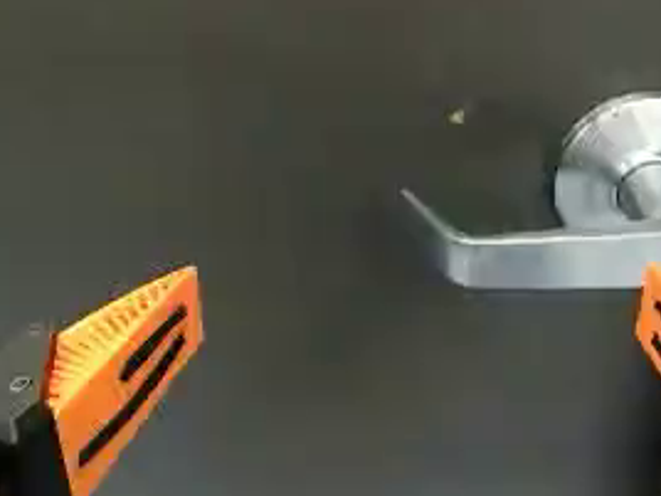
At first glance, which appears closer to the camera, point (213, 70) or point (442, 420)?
point (213, 70)

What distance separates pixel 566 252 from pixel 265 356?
0.196 metres

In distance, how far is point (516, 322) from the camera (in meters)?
0.343

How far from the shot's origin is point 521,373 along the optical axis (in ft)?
1.195

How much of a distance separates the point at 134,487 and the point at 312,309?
0.185 metres

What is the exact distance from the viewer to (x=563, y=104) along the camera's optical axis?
0.886ft

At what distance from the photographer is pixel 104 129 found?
0.294 meters

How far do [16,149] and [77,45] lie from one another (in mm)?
65

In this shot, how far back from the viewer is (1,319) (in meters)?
0.359

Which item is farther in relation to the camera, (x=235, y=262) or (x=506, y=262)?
(x=235, y=262)

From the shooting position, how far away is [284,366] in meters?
0.370

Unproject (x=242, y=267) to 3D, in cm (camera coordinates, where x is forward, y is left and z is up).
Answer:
(33.2, 4.6, -0.9)

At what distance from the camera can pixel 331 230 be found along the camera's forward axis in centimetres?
31.7

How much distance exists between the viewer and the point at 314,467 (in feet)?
1.359

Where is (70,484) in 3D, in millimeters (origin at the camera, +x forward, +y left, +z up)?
(140, 54, -48)

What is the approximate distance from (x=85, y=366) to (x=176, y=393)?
24.8cm

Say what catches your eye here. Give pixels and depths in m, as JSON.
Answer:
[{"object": "silver lever handle", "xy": [558, 252], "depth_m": 0.235}]
